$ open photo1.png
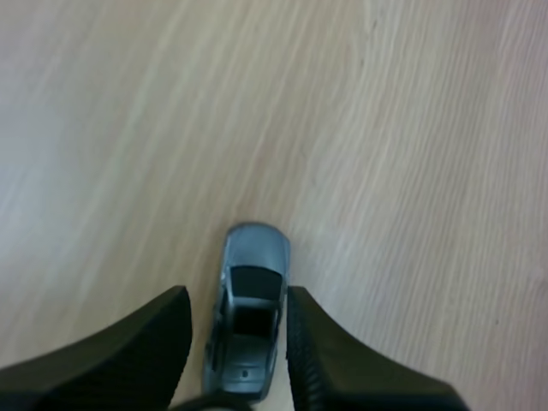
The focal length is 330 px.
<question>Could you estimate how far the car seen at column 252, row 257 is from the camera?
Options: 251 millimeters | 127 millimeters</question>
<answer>127 millimeters</answer>
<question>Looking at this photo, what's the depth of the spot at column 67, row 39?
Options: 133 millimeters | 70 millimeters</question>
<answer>133 millimeters</answer>
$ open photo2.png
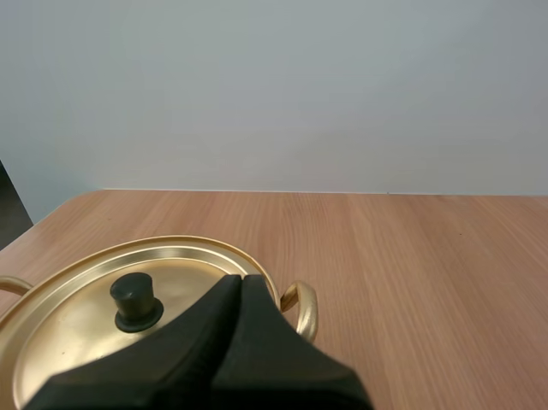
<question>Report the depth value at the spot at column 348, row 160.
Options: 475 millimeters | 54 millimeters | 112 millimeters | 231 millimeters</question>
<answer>475 millimeters</answer>
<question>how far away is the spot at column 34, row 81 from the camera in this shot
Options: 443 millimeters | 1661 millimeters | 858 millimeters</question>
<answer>443 millimeters</answer>
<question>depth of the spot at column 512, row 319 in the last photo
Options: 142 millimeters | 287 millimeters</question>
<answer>287 millimeters</answer>
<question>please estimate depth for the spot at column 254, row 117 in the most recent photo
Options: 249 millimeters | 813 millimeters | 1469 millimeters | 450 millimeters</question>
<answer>450 millimeters</answer>
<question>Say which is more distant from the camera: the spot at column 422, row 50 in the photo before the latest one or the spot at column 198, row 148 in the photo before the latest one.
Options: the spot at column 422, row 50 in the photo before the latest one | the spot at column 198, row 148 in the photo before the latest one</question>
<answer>the spot at column 422, row 50 in the photo before the latest one</answer>
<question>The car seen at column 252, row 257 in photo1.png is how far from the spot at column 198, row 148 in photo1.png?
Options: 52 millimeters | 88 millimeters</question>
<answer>52 millimeters</answer>
